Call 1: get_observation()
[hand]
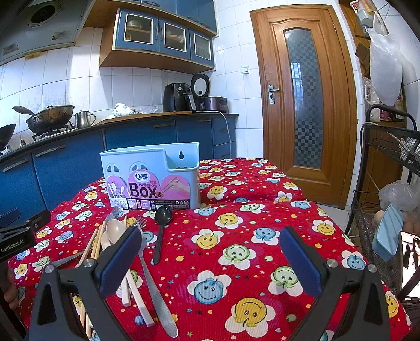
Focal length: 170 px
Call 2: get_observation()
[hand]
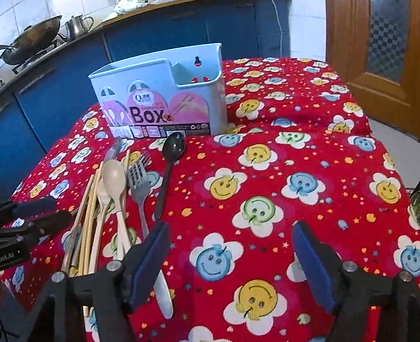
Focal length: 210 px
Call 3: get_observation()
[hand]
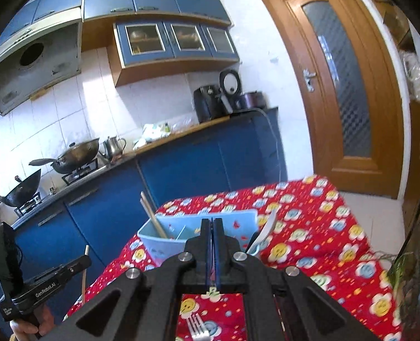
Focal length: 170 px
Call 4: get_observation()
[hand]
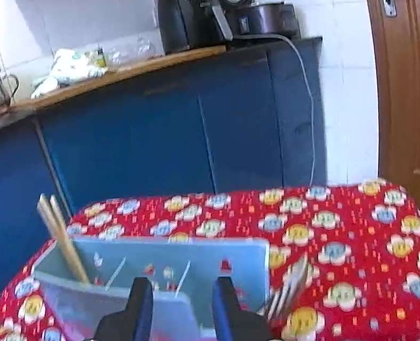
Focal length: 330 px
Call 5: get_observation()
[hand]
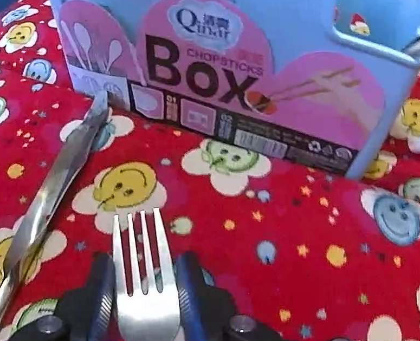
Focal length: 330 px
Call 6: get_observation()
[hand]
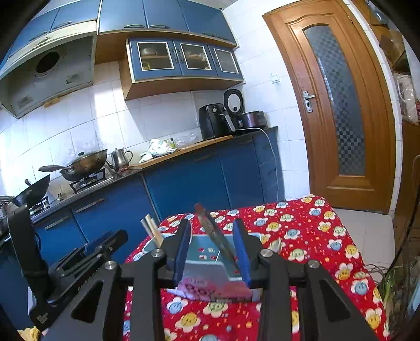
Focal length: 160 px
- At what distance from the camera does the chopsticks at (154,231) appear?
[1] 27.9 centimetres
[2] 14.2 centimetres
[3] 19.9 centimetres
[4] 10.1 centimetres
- 1
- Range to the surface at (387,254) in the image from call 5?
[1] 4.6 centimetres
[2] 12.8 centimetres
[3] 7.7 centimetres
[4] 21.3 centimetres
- 2
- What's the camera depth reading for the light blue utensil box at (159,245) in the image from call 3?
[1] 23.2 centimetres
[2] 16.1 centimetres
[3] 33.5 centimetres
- 1
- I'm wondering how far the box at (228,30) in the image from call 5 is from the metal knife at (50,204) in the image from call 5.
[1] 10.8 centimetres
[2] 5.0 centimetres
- 1
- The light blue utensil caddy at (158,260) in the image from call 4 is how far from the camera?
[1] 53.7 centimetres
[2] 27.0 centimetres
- 2
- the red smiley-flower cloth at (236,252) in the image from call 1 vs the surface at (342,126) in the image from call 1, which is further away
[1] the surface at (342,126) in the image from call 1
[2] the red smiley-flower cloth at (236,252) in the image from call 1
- 1
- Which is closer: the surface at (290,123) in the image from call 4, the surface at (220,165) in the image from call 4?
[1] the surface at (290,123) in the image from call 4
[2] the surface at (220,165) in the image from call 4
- 2
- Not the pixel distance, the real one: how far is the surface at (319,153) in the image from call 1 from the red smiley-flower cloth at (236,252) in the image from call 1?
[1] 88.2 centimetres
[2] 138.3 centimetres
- 2
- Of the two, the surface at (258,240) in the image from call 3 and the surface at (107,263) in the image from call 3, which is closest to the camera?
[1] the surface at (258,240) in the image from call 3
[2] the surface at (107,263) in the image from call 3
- 1
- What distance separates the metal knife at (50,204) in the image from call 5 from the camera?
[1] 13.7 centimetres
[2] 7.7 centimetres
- 1
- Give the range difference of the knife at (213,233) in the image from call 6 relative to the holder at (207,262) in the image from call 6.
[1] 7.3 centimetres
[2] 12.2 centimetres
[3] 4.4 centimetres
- 3
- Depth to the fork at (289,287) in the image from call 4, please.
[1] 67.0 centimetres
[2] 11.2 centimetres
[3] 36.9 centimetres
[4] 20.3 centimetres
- 4
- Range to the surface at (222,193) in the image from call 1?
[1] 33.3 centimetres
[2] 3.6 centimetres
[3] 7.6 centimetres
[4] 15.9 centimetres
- 1
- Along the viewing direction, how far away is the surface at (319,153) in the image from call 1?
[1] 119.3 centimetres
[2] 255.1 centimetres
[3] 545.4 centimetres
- 1
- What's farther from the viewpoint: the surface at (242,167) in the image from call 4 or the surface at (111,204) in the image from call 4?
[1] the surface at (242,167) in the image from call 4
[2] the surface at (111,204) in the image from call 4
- 1
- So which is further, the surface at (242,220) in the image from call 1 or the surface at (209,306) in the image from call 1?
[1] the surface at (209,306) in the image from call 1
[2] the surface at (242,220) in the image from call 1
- 2
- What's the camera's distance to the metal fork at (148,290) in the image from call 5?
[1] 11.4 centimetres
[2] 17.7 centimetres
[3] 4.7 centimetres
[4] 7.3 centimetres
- 1
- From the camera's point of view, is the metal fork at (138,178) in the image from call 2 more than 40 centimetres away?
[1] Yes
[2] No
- 2
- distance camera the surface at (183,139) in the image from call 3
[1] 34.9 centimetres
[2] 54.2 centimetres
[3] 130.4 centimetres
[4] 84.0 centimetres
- 4
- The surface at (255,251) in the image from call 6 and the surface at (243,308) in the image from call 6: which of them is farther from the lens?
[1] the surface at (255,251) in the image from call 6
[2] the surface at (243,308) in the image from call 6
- 2
